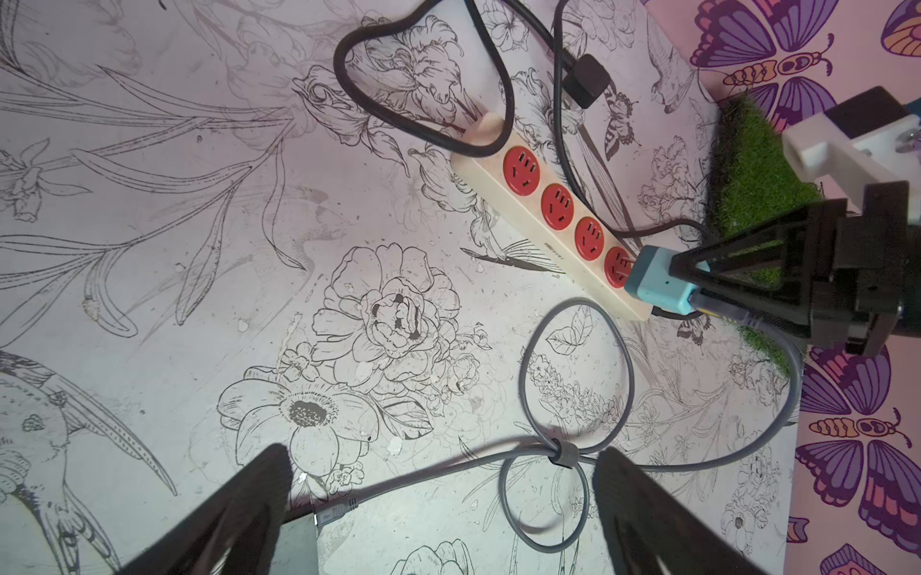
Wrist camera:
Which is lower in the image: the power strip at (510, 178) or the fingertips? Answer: the fingertips
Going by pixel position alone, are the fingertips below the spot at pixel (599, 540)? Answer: no
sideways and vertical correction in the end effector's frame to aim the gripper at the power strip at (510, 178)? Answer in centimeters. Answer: 5.0 to the right, 4.2 up
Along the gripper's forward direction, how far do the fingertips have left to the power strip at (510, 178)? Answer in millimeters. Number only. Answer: 197
